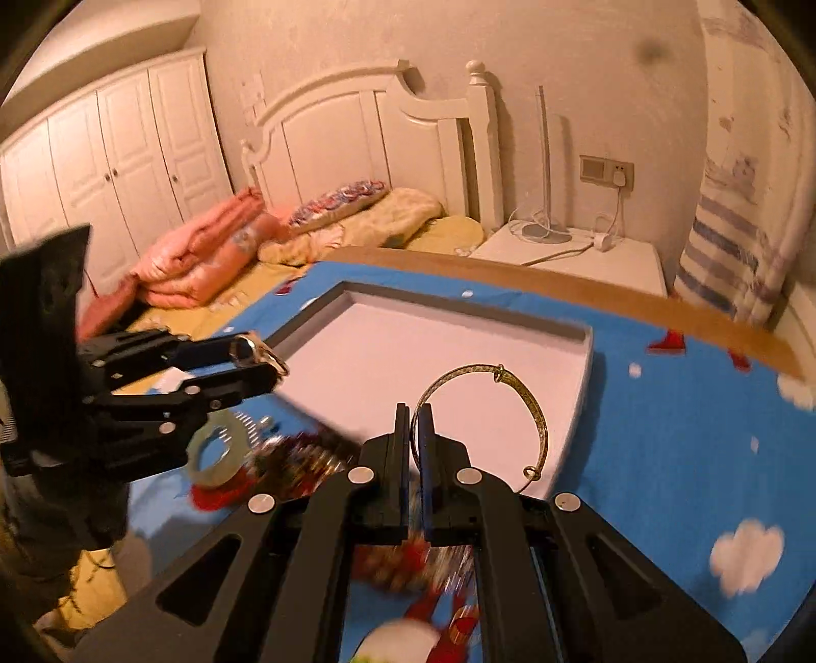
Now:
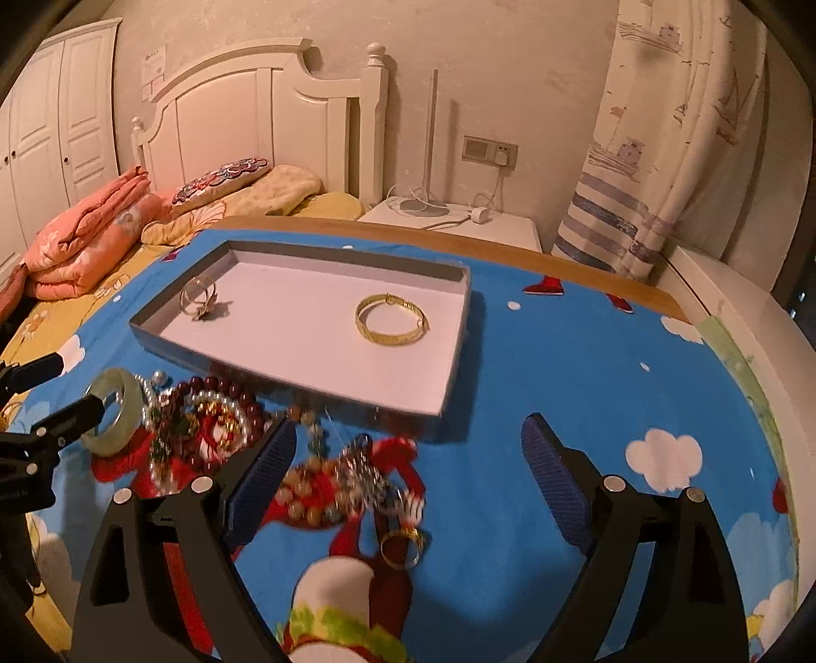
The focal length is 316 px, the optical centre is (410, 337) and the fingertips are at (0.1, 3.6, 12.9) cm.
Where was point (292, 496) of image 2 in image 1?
[381, 562]
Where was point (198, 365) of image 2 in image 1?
[307, 419]
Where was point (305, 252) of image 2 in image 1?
[423, 299]
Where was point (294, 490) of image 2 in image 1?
[384, 557]
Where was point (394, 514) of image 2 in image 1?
[472, 598]
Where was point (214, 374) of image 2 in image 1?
[322, 431]
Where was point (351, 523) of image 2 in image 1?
[430, 595]
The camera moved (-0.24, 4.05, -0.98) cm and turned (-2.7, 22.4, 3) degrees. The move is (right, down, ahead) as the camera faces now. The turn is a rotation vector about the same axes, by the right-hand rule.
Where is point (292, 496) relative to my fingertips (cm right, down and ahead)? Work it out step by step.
Same point in image 1: (381, 562)
Lens distortion: too large to triangulate
Depth by eye ≈ 15.0 cm
Right of the camera ≈ -6.5 cm
Down from the camera ≈ 8.9 cm
Offset = (right, down, depth) - fingertips = (-6.5, 8.9, 15.0) - (0.1, 3.6, 12.9) = (-6.6, 5.3, 2.1) cm
Would closing now pinch that exact spot? no
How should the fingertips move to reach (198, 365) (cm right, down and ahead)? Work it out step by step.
Same point in image 1: (307, 419)
Lens distortion: large, but it has little effect on this depth
Corrected for the turn = (307, 419) rotated by (2.7, -22.4, -3) degrees = (149, 431)
Shift in y = 431 - 365 = 66 px
Pixels from centre = 431 - 337 = 94 px
Depth = (focal length · move down - pixels from centre · move ahead) / shift = (316 · 4.05 - 94 · (-0.98)) / 66 = (1279.8 - (-92.12)) / 66 = 1371.92 / 66 = 20.8 cm
Right of the camera ≈ -16.8 cm
Down from the camera ≈ 2.2 cm
Offset = (right, down, depth) - fingertips = (-16.8, 2.2, 20.8) - (0.1, 3.6, 12.9) = (-16.9, -1.4, 7.9) cm
Would closing now pinch that exact spot? no
